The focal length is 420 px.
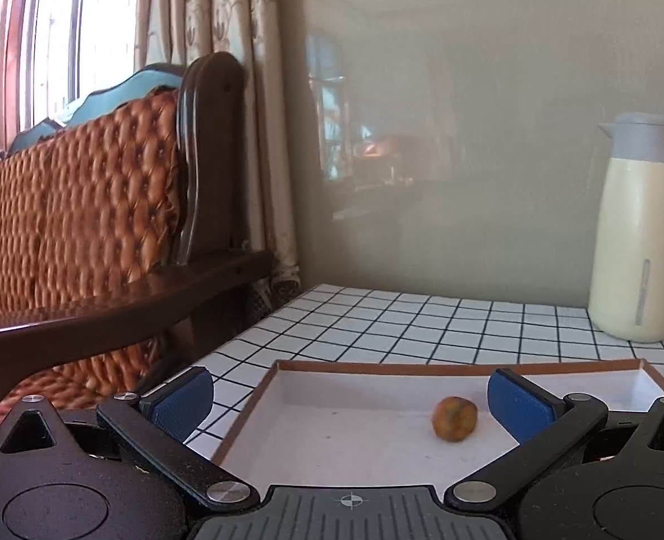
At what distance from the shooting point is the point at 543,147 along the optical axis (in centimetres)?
53.8

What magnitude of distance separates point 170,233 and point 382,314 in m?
0.341

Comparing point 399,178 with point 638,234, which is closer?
point 638,234

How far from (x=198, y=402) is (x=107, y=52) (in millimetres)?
1387

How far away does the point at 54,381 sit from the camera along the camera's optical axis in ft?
2.370

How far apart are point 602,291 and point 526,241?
16.4 centimetres

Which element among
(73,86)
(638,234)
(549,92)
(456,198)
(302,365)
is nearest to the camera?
(302,365)

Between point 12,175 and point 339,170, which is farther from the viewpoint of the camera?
point 12,175

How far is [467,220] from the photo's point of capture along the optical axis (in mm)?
618

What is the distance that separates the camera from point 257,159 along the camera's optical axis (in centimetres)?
69.7

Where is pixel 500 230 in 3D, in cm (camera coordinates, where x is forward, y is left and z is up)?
(59.8, -25.4, 6.0)

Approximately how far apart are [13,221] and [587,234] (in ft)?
4.339

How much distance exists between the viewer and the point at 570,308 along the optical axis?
529 millimetres

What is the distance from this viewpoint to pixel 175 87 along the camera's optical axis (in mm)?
644

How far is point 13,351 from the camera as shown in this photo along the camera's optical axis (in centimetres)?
30.2

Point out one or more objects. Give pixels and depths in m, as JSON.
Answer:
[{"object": "greenish-orange fruit", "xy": [455, 417], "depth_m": 0.296}, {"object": "shallow white tray", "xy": [458, 369], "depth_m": 0.329}, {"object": "wooden sofa", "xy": [71, 196], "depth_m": 0.743}]

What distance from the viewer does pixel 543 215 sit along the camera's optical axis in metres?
0.562

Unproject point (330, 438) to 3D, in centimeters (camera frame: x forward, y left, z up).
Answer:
(31.9, 0.2, -13.5)
